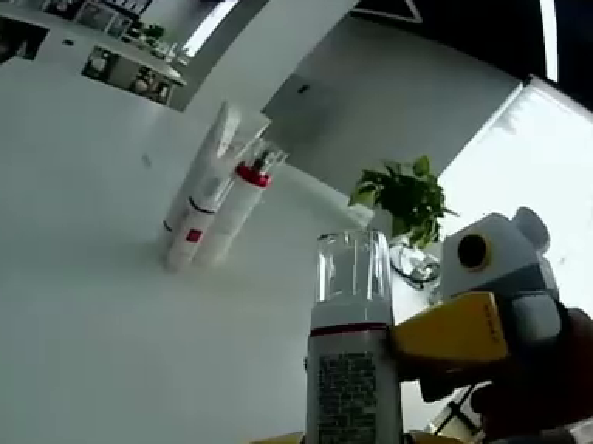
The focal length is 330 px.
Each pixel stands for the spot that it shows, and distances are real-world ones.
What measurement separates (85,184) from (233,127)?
225mm

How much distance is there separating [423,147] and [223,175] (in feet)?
9.081

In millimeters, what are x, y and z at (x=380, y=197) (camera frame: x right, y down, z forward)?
(314, -99, 1217)

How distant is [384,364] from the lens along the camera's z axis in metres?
0.087

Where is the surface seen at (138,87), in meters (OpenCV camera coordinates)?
(-2.212, -1.924, 3.877)

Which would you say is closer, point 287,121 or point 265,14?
point 265,14

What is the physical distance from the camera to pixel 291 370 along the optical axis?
0.315 meters

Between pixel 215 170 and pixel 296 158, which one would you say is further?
pixel 296 158

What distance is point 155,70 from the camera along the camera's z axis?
221.1cm

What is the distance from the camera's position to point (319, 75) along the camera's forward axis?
352.1cm

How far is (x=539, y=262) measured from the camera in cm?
16.0

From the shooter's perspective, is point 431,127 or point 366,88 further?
point 366,88

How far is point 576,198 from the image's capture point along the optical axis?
76.57 inches

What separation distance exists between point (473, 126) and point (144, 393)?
3.062m

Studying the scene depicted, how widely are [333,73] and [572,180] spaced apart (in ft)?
8.730

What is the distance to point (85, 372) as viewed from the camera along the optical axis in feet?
0.583

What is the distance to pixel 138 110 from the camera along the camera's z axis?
814 millimetres

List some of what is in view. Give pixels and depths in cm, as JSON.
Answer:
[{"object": "bottle", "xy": [353, 420], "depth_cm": 7.8}, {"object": "plant", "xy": [403, 198], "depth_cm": 116.1}, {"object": "white table", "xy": [73, 342], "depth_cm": 19.0}]
